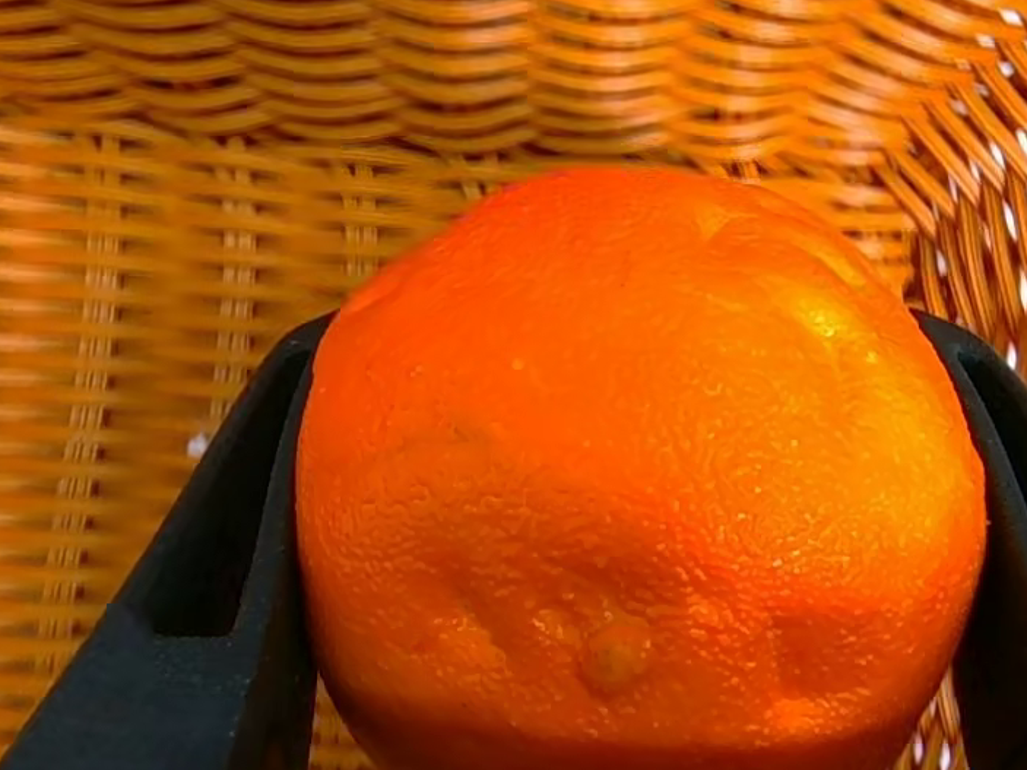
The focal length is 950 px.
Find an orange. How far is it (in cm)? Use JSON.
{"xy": [640, 515], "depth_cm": 7.8}
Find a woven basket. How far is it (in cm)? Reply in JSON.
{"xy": [43, 105], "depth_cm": 15.7}
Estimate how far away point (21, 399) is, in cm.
15.9
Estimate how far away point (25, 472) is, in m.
0.159
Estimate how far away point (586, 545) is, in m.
0.079
